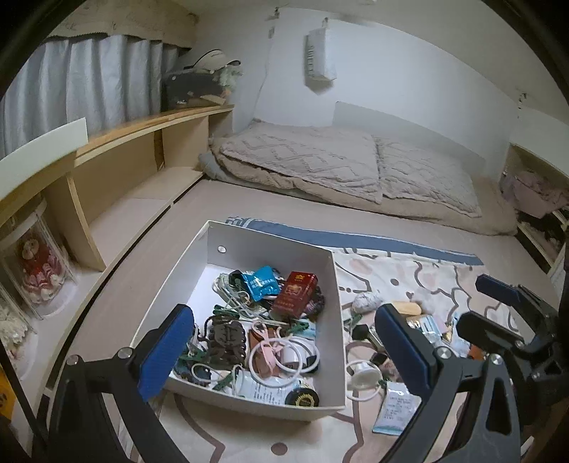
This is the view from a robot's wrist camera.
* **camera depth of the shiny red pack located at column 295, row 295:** 0.380 meters
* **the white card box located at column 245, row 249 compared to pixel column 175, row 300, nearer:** pixel column 175, row 300
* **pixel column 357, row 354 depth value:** 0.357 meters
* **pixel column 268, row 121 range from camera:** 1.070 meters
